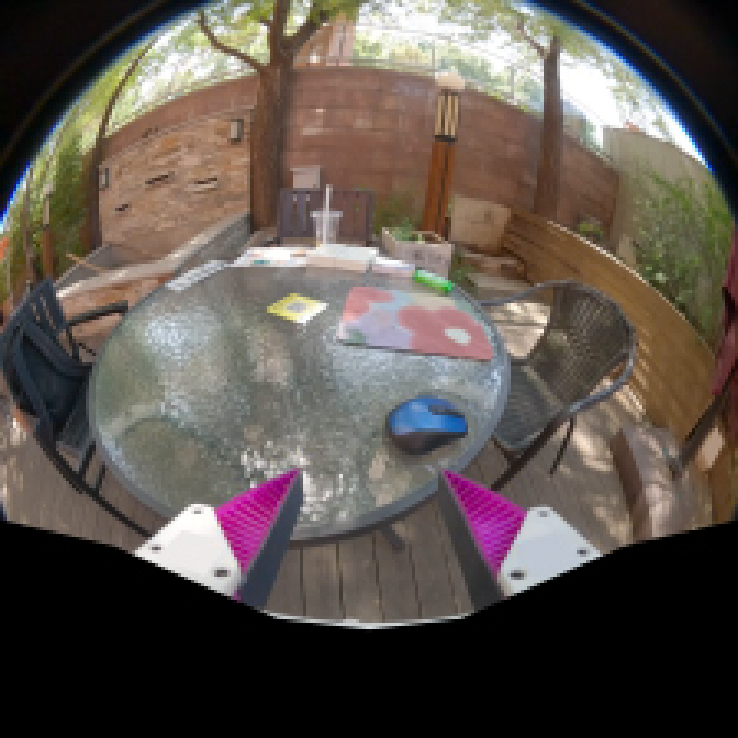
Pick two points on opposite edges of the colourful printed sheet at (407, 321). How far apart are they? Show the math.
True size ≈ 25.6 cm
Edges: (343, 313), (484, 331)
Size in the image = √((484 − 343)² + (331 − 313)²) = 142 px
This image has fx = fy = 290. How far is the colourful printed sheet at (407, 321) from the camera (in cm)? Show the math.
Distance from the camera = focal length × true size / size in the image = 290 × 25.6 / 142 = 52.3 cm
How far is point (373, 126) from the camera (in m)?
2.463
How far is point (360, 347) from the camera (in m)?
0.428
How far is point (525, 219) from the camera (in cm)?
279.1
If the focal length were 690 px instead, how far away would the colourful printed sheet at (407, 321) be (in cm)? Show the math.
Distance from the camera = focal length × true size / size in the image = 690 × 25.6 / 142 = 124.4 cm
